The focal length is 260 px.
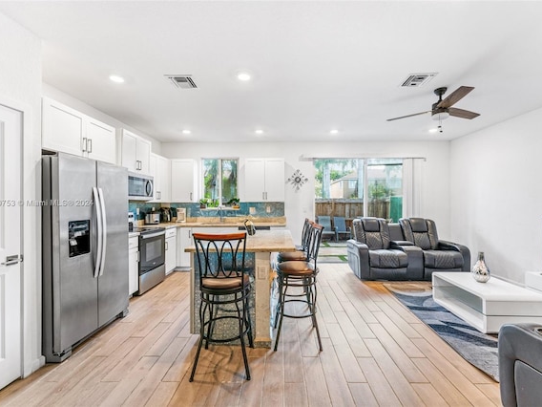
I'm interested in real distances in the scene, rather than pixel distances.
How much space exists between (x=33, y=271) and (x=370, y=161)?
599 centimetres

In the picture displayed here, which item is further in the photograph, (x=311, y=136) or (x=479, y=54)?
(x=311, y=136)

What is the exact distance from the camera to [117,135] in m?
3.96

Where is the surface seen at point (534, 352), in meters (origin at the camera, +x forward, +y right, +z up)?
(1.26, 1.29, -0.73)

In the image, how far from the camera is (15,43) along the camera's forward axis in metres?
2.11

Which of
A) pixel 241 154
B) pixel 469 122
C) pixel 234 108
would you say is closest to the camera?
pixel 234 108

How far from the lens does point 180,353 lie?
2451 mm

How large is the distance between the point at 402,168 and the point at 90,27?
5974 mm

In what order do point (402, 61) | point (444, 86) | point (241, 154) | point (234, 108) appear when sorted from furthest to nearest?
point (241, 154)
point (234, 108)
point (444, 86)
point (402, 61)

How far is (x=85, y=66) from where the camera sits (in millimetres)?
2718

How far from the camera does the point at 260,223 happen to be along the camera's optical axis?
18.8 feet

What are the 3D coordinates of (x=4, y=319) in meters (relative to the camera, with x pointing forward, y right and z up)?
(2.00, -1.98, -0.86)

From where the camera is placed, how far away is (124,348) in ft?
8.42

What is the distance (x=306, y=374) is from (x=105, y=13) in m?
3.17

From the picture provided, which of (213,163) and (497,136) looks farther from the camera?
(213,163)

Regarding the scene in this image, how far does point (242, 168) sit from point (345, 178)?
118 inches

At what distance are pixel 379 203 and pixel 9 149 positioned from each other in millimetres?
6158

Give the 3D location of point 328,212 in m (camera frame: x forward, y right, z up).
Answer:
(7.82, 1.73, -0.27)

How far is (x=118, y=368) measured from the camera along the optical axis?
7.40 feet

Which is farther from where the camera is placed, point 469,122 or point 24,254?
point 469,122

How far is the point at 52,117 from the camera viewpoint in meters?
2.52

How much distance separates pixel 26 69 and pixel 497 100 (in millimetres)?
5336

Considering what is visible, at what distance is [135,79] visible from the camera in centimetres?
300
